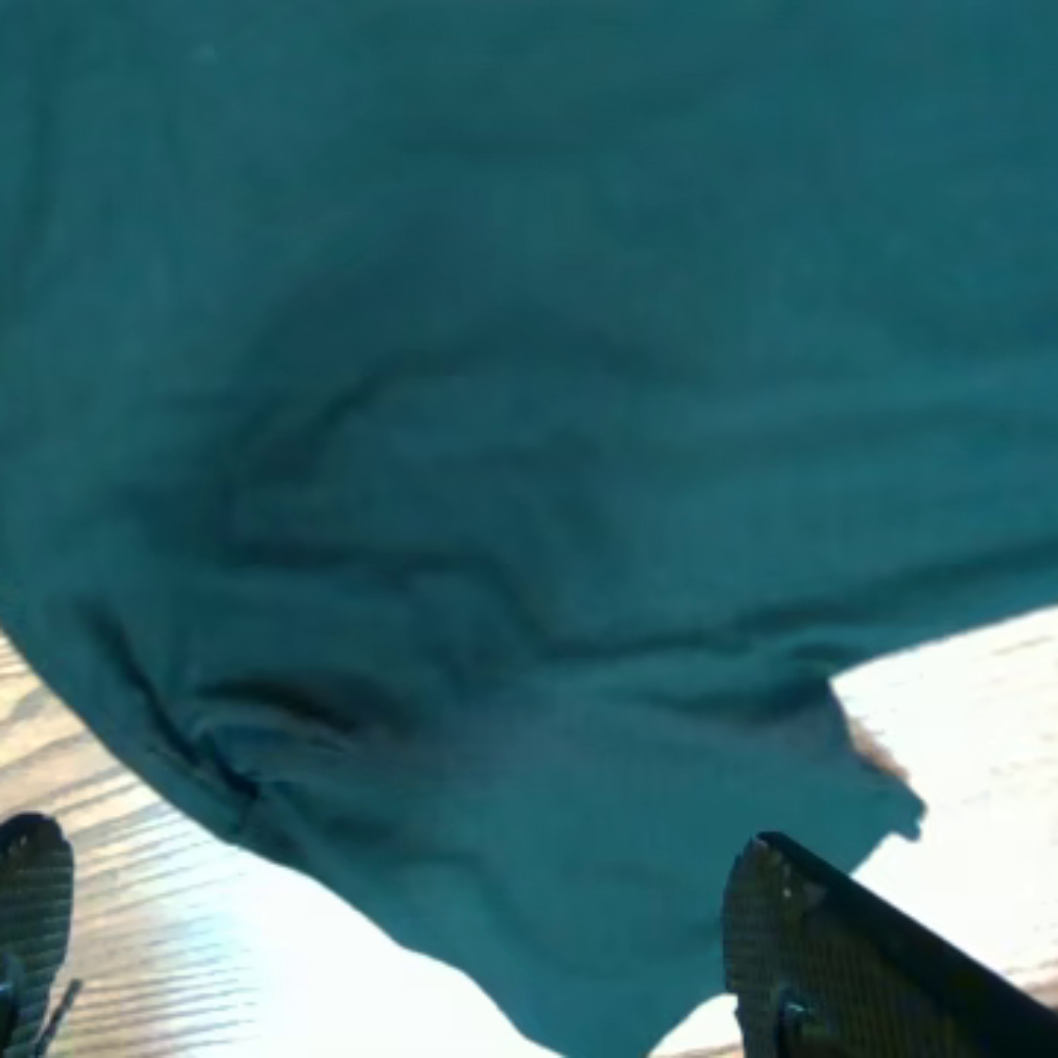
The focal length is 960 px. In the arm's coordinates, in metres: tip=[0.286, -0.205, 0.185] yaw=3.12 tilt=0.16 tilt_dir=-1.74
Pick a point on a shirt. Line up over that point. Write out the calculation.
Shirt: pixel (524, 442)
Going straight down, the gripper lands at: (390, 457)
Gap right in the picture ≈ 0.039 m
Gap up in the picture ≈ 0.005 m
Picture right, in the arm's axes = (cos(yaw), sin(yaw)) = (cos(3.12), sin(3.12)) = (-1.000, 0.022)
Picture up, in the arm's axes = (-sin(yaw), cos(yaw)) = (-0.022, -1.000)
Move = gap right * picture right + gap up * picture up = 0.039 * (-1.000, 0.022) + 0.005 * (-0.022, -1.000) = (-0.039, -0.004) m
Goal = tip + move = (0.286, -0.205) + (-0.039, -0.004) = (0.247, -0.209) m
Length of the move = sqrt((-0.039)^2 + (-0.004)^2) = 0.039 m
Lined up before the move (within 0.02 m)? 0.039 >= 0.02, so no
